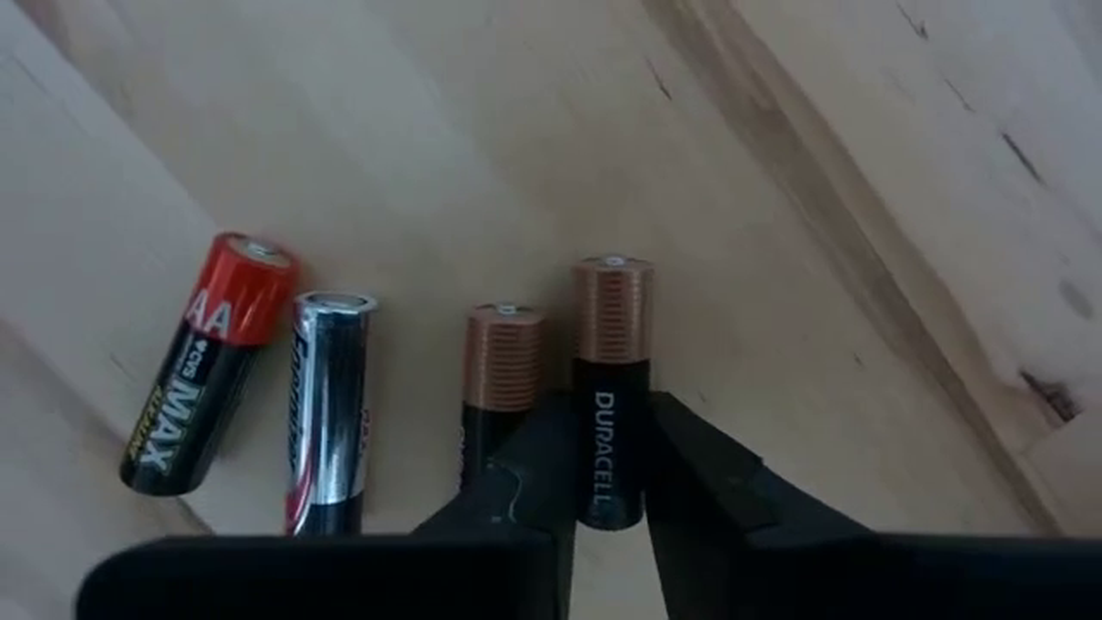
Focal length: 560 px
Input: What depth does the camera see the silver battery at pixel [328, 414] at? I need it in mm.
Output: It's 94 mm away.
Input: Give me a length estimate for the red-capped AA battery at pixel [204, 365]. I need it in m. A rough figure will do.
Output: I'd say 0.05 m.
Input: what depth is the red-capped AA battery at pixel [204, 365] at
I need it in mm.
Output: The depth is 93 mm.
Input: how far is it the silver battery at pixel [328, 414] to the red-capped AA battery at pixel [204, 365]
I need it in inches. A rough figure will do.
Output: It's about 1 in.
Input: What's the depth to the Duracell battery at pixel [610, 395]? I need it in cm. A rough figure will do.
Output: It's roughly 9 cm from the lens.
